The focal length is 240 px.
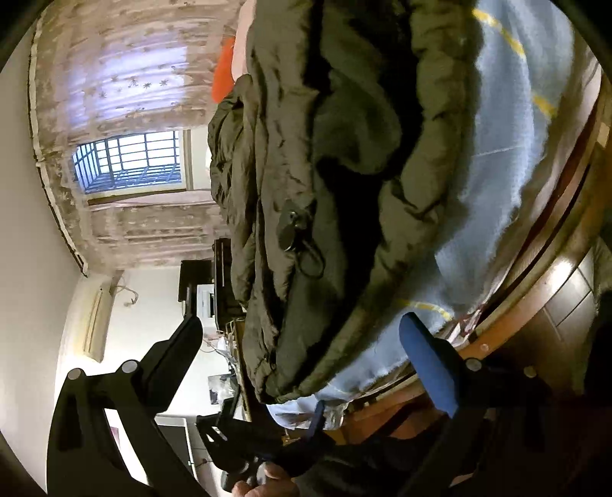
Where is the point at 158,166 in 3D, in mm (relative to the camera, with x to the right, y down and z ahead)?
(-1688, -972, 2270)

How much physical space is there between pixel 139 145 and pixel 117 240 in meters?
1.101

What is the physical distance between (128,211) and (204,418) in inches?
83.21

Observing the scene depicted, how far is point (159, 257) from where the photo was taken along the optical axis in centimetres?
219.1

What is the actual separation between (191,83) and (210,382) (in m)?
2.295

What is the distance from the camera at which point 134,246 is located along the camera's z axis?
77.66 inches

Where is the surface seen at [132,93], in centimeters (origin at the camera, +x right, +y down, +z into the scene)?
(-122.0, -111.7, 106.4)

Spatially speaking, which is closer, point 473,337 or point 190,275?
point 473,337

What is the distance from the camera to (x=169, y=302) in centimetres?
206.5

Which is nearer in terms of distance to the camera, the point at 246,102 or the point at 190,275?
the point at 246,102

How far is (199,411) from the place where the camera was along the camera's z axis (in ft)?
4.620

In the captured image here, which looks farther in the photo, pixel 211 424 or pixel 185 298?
pixel 185 298

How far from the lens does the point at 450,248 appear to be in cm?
9.1

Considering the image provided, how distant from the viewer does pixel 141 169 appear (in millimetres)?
2196

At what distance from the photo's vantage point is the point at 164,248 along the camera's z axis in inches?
84.12

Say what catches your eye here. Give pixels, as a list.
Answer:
- toggle (295, 229)

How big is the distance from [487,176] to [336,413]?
67.7 centimetres

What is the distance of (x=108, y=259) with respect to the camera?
1930mm
